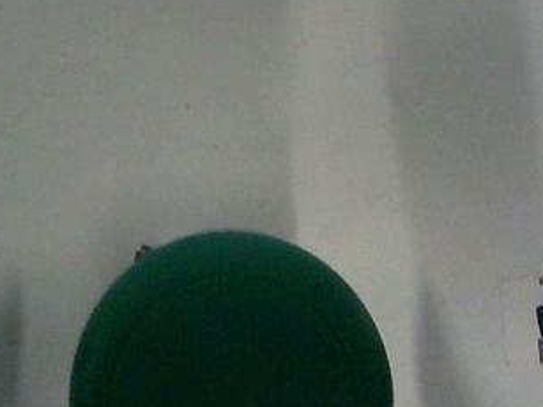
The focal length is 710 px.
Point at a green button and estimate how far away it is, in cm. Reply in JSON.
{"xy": [234, 388], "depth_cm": 8.1}
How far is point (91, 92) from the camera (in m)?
0.174
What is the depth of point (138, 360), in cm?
8.2
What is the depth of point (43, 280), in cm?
16.2
